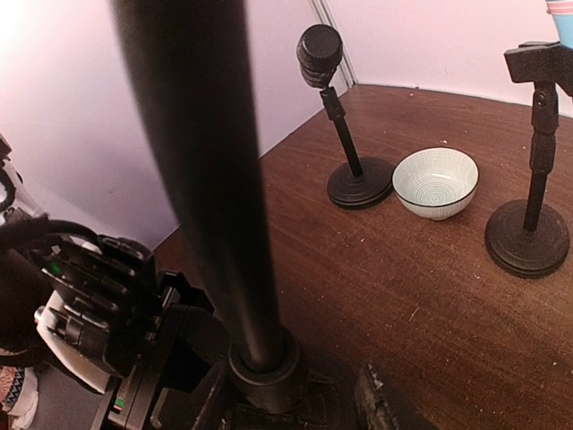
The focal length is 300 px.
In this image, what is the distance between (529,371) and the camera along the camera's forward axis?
0.193m

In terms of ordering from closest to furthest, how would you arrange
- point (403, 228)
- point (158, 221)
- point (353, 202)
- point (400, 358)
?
point (400, 358), point (403, 228), point (353, 202), point (158, 221)

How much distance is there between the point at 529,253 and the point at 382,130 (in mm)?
376

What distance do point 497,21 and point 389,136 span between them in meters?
0.320

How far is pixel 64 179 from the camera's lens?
1.639 ft

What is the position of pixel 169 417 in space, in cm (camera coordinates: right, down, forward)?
(-5.1, 8.5, 10.0)

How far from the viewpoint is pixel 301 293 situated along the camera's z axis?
378 millimetres

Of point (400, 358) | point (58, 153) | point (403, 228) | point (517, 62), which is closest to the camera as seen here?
point (517, 62)

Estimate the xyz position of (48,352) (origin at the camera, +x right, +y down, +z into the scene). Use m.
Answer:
(-0.139, 0.080, 0.123)

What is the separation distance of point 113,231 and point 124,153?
0.176 meters

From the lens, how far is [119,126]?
1.768 ft

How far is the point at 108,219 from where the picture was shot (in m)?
0.585

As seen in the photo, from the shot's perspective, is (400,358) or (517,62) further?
(400,358)

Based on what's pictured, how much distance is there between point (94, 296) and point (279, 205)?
0.468 metres

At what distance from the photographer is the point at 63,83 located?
0.438 meters

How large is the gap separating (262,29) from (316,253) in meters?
0.554

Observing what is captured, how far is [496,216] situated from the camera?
0.308 meters

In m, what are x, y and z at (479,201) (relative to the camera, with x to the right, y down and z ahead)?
(0.252, -0.016, 0.353)

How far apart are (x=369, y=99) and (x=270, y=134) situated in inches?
10.21

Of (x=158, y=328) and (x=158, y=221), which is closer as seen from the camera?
(x=158, y=328)

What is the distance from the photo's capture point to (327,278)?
1.242 feet

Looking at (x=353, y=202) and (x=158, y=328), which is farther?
(x=353, y=202)

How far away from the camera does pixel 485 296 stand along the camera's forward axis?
268 mm
